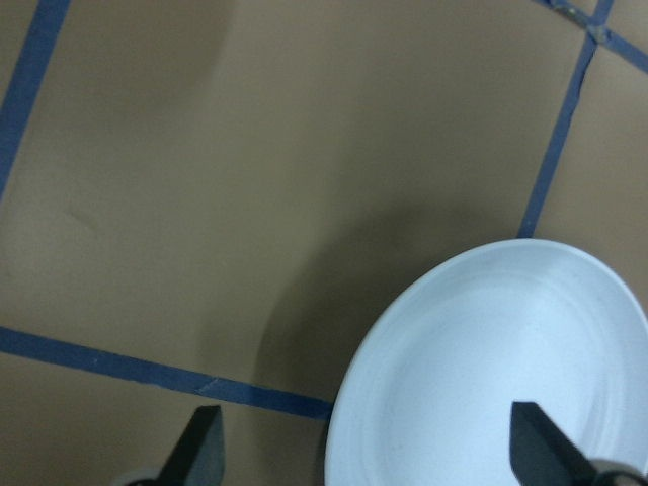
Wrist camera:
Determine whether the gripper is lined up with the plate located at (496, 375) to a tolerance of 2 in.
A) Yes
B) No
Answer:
B
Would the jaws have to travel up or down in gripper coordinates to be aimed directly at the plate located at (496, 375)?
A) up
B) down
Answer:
B
